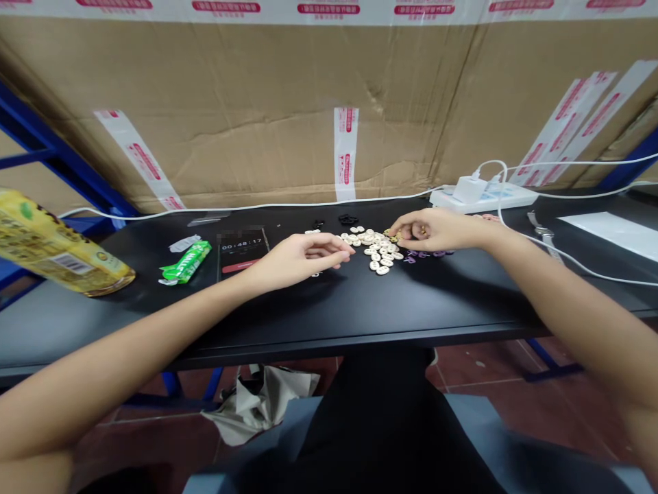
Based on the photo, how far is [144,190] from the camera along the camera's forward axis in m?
0.49

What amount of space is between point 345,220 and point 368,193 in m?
0.14

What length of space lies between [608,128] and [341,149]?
1.763 feet

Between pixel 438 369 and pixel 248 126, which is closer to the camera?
pixel 248 126

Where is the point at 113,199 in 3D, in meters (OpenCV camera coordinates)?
(-0.448, -0.134, 0.488)

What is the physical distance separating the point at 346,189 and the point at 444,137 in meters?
0.23

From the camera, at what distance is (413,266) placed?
0.31 meters

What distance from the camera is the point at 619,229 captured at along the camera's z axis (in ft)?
1.15

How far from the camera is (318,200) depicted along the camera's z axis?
1.608 ft

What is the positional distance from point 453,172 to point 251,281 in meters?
0.50

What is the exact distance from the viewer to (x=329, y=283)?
11.27 inches

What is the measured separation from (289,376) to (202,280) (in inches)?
29.81

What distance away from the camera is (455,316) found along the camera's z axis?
0.26 metres

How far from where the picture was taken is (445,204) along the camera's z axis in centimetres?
43.2

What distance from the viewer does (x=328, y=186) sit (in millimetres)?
490

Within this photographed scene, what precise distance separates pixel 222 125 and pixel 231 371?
1111 mm

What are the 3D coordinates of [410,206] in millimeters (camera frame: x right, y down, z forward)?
(203, -134, 522)

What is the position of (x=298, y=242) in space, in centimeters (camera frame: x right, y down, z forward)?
(-3.2, -0.8, 24.3)

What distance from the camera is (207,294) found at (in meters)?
0.22
